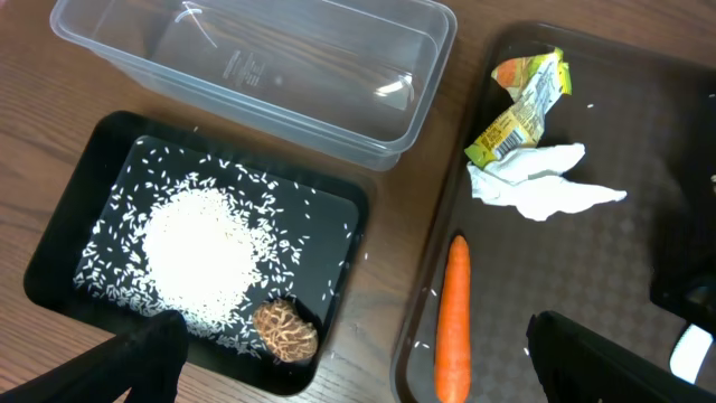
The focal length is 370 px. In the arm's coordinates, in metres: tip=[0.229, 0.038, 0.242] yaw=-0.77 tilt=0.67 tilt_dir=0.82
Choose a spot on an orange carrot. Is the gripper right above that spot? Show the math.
Orange carrot: pixel (453, 373)
Where the gripper would land: (362, 294)
Gap right in the image ≈ 0.077 m
Gap up in the image ≈ -0.062 m
Image right, in the arm's axes = (cos(yaw), sin(yaw)) = (cos(-0.77), sin(-0.77)) = (0.718, -0.696)
Image up, in the arm's axes = (-sin(yaw), cos(yaw)) = (0.696, 0.718)
Move = gap right × image right + gap up × image up = 0.077 × (0.718, -0.696) + (-0.062) × (0.696, 0.718) = (0.012, -0.098) m
New position = tip + move = (0.229, 0.038) + (0.012, -0.098) = (0.241, -0.060) m
Length of the move = √(0.012² + (-0.098)²) = 0.099 m
Lined up (within 0.02 m)? 0.099 ≥ 0.02, so no
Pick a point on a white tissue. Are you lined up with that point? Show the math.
White tissue: pixel (520, 183)
Where the gripper would land: (362, 294)
Gap right in the image ≈ 0.142 m
Gap up in the image ≈ 0.100 m
Image right, in the arm's axes = (cos(yaw), sin(yaw)) = (cos(-0.77), sin(-0.77)) = (0.718, -0.696)
Image up, in the arm's axes = (-sin(yaw), cos(yaw)) = (0.696, 0.718)
Move = gap right × image right + gap up × image up = 0.142 × (0.718, -0.696) + 0.100 × (0.696, 0.718) = (0.172, -0.027) m
New position = tip + move = (0.229, 0.038) + (0.172, -0.027) = (0.401, 0.011) m
Length of the move = √(0.172² + (-0.027)²) = 0.174 m
Lined up (within 0.02 m)? 0.174 ≥ 0.02, so no
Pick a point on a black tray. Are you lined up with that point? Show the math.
Black tray: pixel (567, 264)
Where the gripper would land: (362, 294)
Gap right in the image ≈ 0.194 m
Gap up in the image ≈ 0.029 m
Image right, in the arm's axes = (cos(yaw), sin(yaw)) = (cos(-0.77), sin(-0.77)) = (0.718, -0.696)
Image up, in the arm's axes = (-sin(yaw), cos(yaw)) = (0.696, 0.718)
Move = gap right × image right + gap up × image up = 0.194 × (0.718, -0.696) + 0.029 × (0.696, 0.718) = (0.159, -0.114) m
New position = tip + move = (0.229, 0.038) + (0.159, -0.114) = (0.388, -0.076) m
Length of the move = √(0.159² + (-0.114)²) = 0.196 m
Lined up (within 0.02 m)? 0.196 ≥ 0.02, so no
